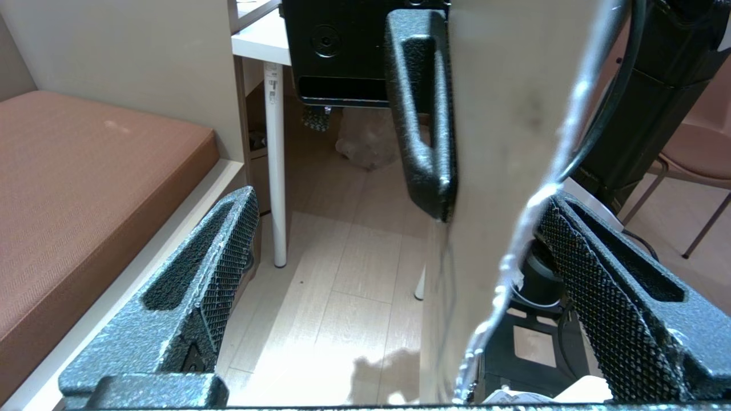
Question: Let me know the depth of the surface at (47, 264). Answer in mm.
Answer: 515 mm.

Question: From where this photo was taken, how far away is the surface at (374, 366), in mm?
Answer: 1019 mm.

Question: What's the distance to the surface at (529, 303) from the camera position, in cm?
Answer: 55.6 cm.

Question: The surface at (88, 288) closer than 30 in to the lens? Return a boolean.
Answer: True

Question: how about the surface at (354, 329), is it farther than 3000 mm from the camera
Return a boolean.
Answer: False

